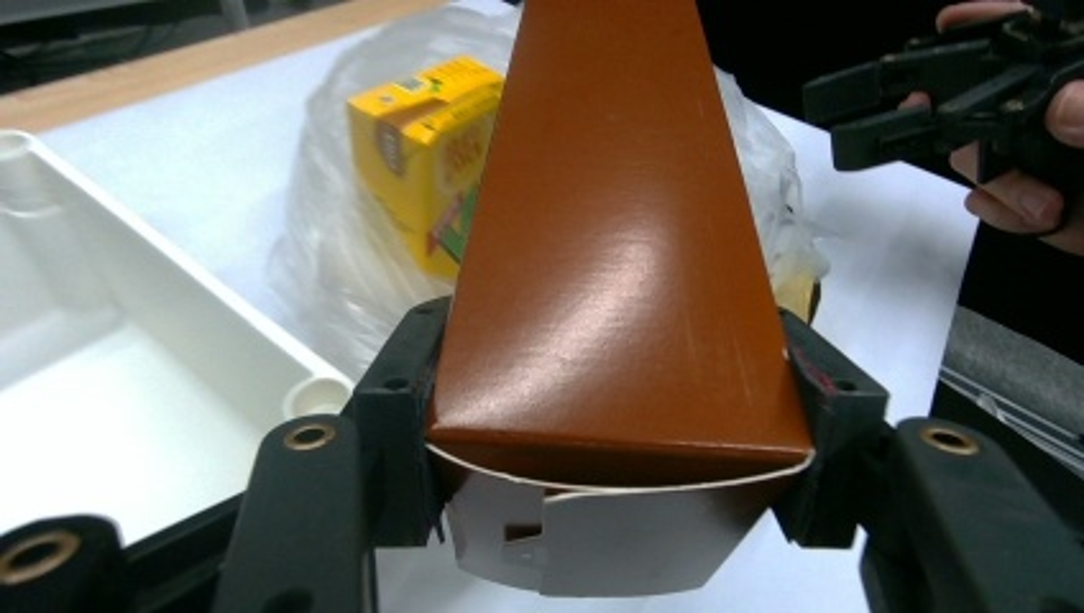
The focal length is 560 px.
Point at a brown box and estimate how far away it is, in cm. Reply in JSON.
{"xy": [619, 435], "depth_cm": 7.5}
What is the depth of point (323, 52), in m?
0.452
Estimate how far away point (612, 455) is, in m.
0.075
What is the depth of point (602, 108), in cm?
14.4
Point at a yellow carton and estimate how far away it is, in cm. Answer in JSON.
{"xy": [423, 121], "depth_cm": 19.7}
